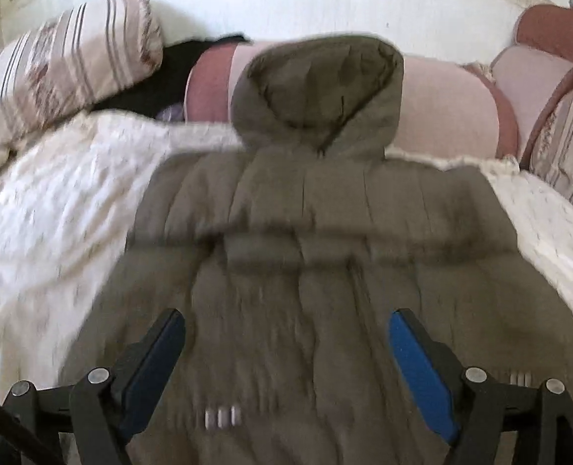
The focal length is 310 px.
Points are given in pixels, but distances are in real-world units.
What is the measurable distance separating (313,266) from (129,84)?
22.88 inches

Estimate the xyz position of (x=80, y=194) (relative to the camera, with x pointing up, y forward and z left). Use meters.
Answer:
(0.061, 0.416, 0.337)

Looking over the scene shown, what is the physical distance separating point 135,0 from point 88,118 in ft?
0.993

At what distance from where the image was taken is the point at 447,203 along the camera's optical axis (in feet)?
1.070

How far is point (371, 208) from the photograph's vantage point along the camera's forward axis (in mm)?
311

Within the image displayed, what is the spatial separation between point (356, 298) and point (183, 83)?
0.609m

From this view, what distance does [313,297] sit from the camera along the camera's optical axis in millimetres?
271

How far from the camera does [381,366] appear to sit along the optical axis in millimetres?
215

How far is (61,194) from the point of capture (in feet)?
1.372

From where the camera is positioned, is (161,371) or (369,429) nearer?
(161,371)

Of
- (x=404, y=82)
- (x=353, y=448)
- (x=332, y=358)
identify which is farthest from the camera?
(x=404, y=82)

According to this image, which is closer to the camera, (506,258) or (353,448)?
(353,448)

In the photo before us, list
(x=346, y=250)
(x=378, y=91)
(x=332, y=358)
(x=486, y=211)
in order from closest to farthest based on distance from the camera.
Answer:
1. (x=332, y=358)
2. (x=346, y=250)
3. (x=486, y=211)
4. (x=378, y=91)

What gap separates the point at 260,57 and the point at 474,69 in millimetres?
744

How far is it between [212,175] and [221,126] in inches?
10.74

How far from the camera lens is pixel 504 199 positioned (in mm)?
480

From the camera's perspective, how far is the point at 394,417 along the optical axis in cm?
17.9

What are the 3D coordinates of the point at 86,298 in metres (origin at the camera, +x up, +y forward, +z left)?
(-0.070, 0.269, 0.212)

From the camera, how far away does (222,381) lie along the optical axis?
0.662ft

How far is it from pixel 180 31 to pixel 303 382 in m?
0.898

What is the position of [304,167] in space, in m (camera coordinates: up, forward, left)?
(0.074, 0.346, -0.021)

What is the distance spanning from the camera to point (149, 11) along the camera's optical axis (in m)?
0.486

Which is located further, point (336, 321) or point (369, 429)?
point (336, 321)
